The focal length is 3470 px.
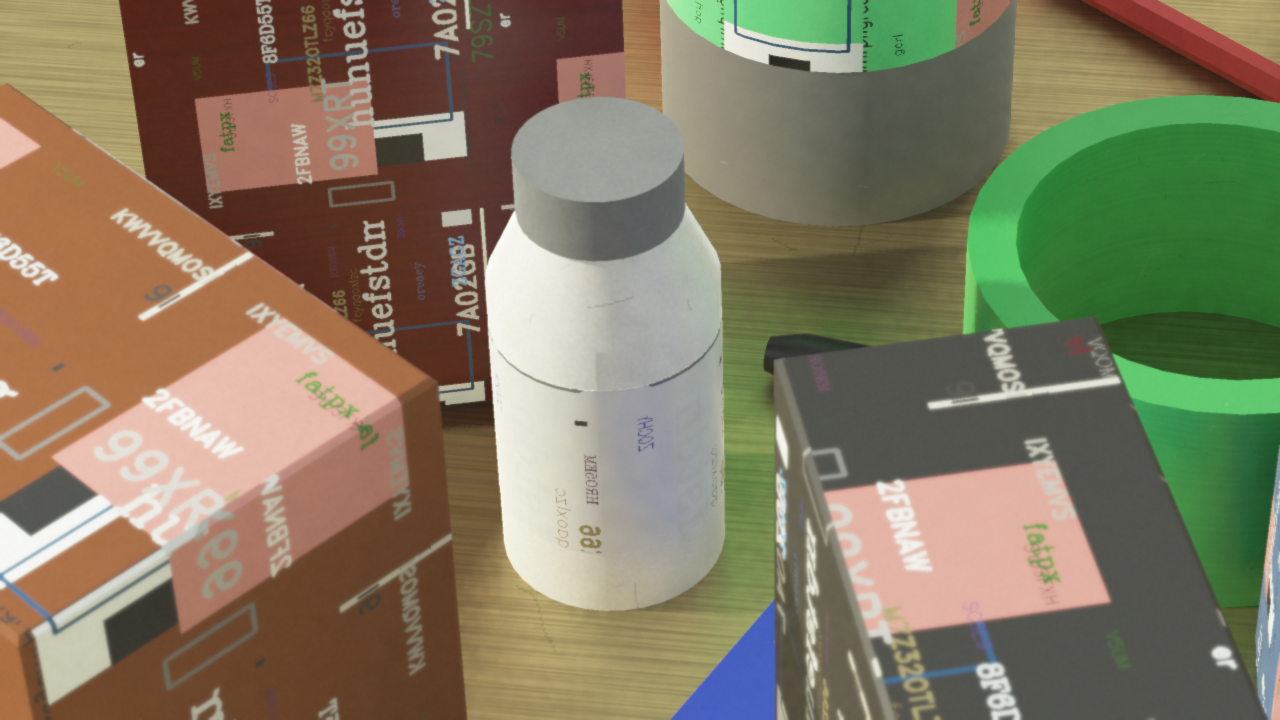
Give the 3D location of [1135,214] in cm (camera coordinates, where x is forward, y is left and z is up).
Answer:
(68.9, -9.8, 2.9)

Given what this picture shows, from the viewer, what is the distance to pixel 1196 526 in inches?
24.83

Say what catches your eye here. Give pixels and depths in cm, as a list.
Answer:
- bottle [606, 361]: 60.7 cm

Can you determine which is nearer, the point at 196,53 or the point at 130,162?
the point at 196,53

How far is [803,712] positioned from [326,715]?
0.060 metres

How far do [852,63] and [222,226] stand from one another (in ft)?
0.447

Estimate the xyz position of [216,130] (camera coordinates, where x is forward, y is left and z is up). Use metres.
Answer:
(0.639, 0.078, 0.042)

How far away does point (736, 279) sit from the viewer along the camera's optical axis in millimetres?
719

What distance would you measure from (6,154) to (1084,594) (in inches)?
6.28

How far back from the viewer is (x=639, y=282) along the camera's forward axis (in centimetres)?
60.3

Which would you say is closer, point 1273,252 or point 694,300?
point 694,300

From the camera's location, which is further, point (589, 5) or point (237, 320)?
point (589, 5)

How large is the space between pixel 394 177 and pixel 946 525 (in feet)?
0.916

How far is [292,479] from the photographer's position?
1.337ft

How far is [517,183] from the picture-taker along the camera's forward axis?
1.971 feet

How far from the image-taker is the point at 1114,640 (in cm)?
37.6

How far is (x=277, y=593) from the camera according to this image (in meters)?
0.416

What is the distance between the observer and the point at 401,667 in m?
0.441
